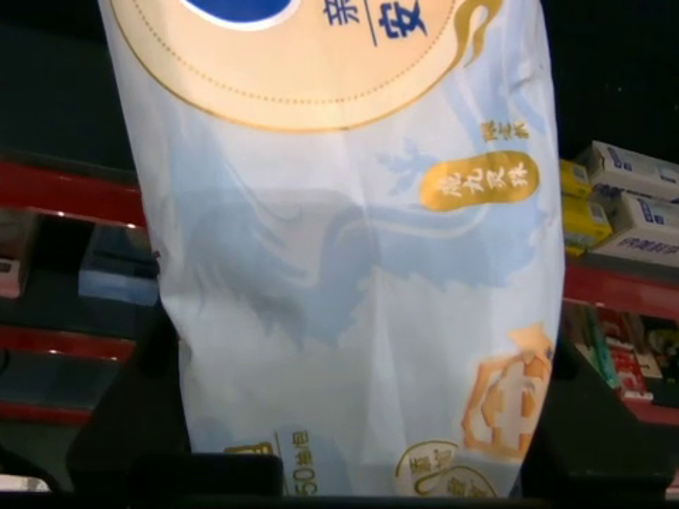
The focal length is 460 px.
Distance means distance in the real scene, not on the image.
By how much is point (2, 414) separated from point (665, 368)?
1.37 metres

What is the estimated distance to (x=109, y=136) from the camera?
369mm

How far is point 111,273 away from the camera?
68.1cm

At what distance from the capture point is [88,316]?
68.3 centimetres

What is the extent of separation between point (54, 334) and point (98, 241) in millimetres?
153

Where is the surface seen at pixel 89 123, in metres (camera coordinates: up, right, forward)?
(0.109, -0.208, 0.369)

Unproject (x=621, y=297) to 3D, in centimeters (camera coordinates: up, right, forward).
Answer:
(-4.4, 28.4, 49.8)

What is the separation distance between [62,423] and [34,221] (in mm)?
554

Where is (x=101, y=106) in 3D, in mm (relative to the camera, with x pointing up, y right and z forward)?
(126, -204, 379)

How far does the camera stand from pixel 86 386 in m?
0.98

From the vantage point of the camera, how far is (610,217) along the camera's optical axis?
1.524 feet

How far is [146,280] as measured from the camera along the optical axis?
692 millimetres

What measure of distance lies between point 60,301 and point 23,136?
41.1 centimetres

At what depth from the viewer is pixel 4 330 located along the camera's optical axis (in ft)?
2.11

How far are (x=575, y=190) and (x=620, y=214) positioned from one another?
46mm

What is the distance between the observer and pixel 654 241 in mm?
465

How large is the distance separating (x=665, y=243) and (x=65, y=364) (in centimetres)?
107.4

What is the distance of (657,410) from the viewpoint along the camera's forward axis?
36.45 inches
